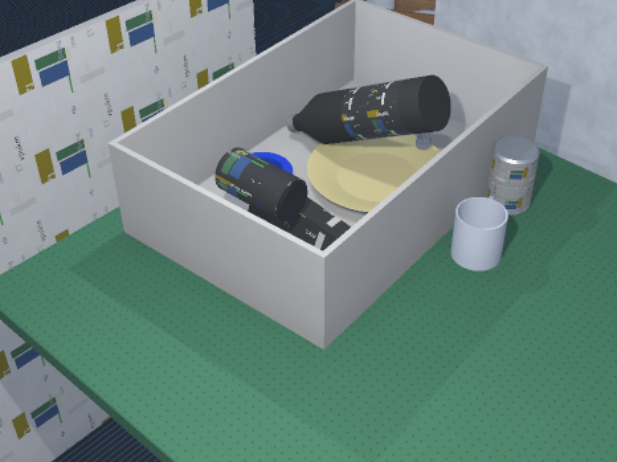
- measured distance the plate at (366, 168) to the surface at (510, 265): 32 cm
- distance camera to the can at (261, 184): 124 cm
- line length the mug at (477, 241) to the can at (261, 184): 33 cm
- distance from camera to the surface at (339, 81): 173 cm
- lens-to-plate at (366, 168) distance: 154 cm
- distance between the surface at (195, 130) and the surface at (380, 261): 39 cm
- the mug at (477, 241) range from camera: 132 cm
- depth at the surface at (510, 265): 136 cm
